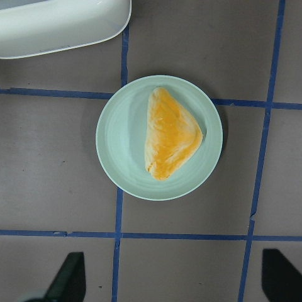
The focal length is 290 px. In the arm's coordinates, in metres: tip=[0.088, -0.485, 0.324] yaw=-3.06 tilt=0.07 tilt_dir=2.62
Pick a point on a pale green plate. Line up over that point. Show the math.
Pale green plate: at (116, 138)
Going straight down, the gripper lands at: (146, 159)
Error right in the image: about -0.046 m
Error up in the image: about 0.032 m
Image right, in the arm's axes = (cos(yaw), sin(yaw)) = (cos(-3.06), sin(-3.06)) = (-0.997, -0.082)
Image up, in the arm's axes = (-sin(yaw), cos(yaw)) = (0.082, -0.997)
Move = error right * image right + error up * image up = -0.046 * (-0.997, -0.082) + 0.032 * (0.082, -0.997) = (0.048, -0.028) m
Target = tip + move = (0.088, -0.485) + (0.048, -0.028) = (0.136, -0.513) m
Length of the move = sqrt(0.048^2 + (-0.028)^2) = 0.056 m
Lined up to begin with (within 0.02 m)? 0.056 >= 0.02, so no
